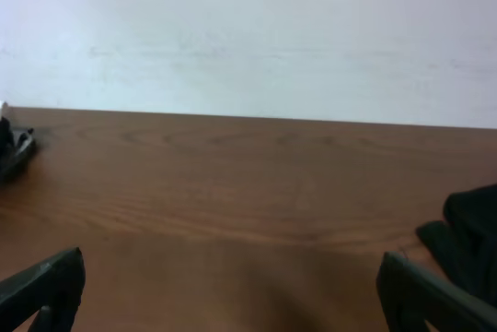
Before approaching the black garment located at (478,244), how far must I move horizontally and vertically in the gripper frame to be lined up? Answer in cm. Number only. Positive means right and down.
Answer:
[31.8, 18.2]
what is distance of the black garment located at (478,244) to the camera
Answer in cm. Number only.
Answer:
38.2
